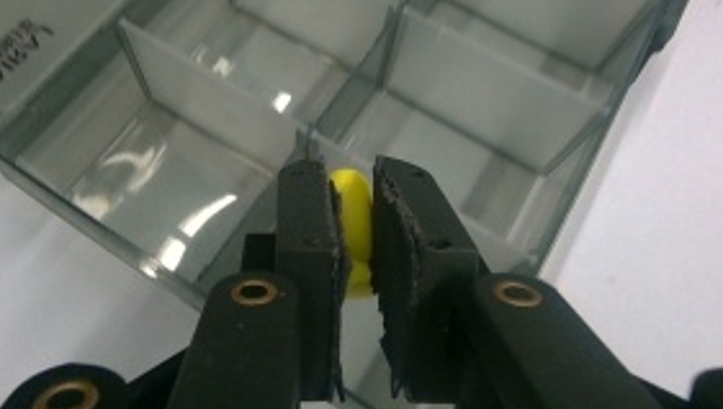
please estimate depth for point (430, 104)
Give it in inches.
7.4 inches.
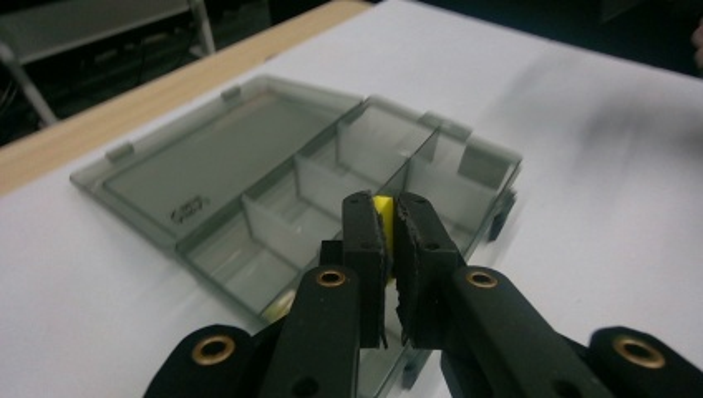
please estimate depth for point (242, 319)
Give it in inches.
8.3 inches.
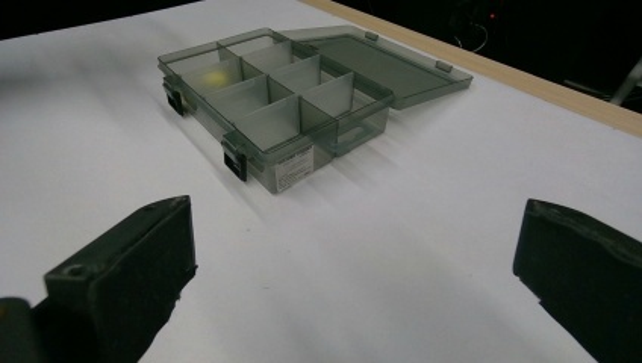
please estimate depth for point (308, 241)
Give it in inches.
8.7 inches.
